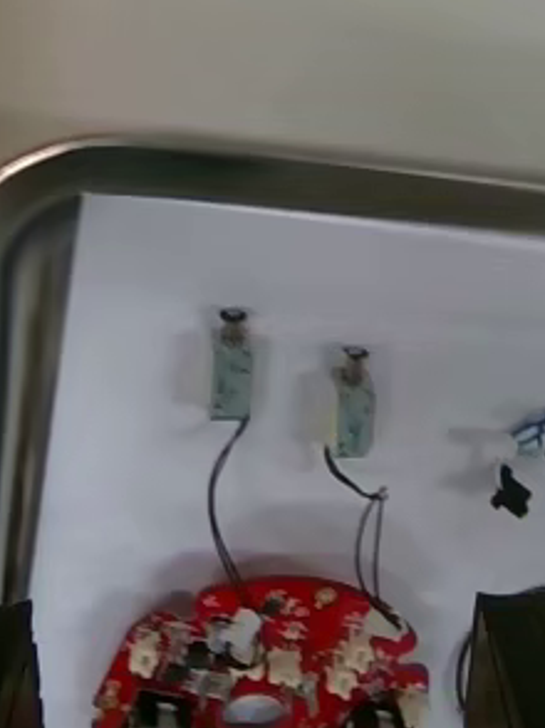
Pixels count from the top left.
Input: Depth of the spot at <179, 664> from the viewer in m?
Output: ~0.283 metres
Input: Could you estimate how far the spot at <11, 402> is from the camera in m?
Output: ~0.242 metres
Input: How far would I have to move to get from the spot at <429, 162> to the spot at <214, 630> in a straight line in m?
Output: ~0.136 metres
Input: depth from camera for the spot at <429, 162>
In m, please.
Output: ~0.241 metres
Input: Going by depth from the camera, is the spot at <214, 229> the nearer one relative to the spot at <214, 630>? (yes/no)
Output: yes
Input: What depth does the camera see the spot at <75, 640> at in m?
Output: ~0.287 metres
